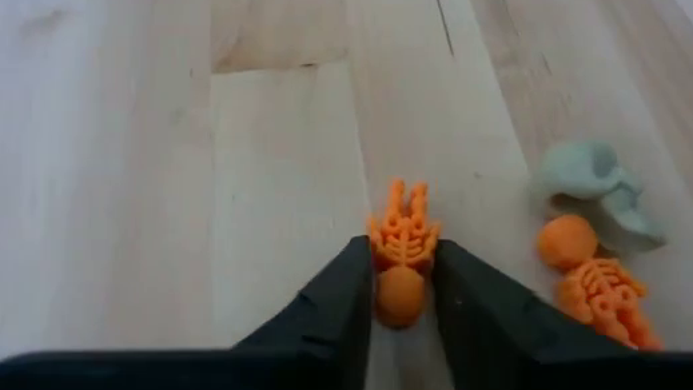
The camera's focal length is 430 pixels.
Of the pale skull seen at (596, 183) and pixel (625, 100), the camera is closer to the pale skull seen at (596, 183).
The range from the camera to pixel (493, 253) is 4.2 in.
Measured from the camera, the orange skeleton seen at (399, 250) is 3.9 in away.
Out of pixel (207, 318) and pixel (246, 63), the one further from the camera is pixel (246, 63).
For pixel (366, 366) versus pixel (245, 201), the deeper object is pixel (245, 201).
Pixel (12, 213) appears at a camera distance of 4.5 in.
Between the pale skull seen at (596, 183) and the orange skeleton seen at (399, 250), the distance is 1.9 in.
